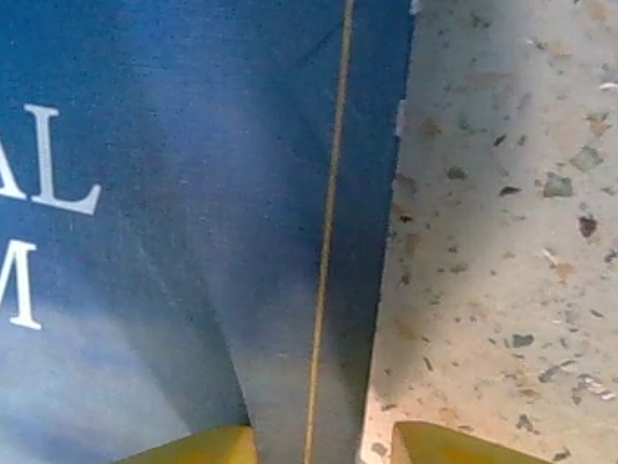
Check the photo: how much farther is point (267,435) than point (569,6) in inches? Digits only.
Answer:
1.0
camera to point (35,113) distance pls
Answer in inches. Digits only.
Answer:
3.4
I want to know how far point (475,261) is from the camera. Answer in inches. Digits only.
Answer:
3.4
